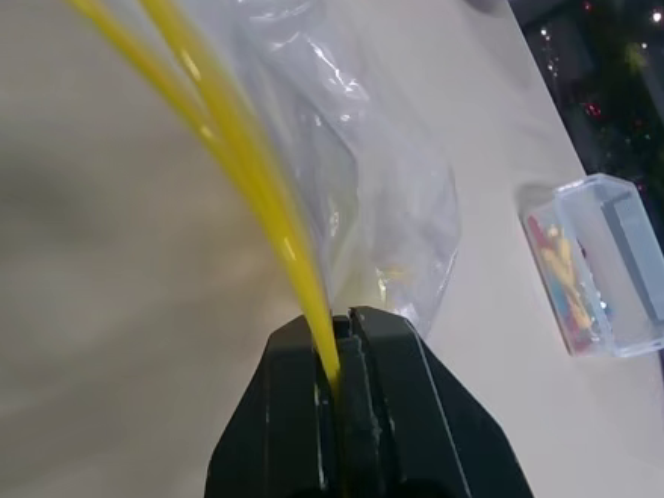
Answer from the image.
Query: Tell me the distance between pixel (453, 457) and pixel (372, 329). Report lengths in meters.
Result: 0.021 m
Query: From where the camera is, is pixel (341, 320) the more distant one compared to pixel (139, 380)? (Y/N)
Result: N
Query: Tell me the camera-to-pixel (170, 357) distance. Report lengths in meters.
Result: 0.127 m
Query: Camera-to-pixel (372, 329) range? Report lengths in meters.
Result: 0.079 m
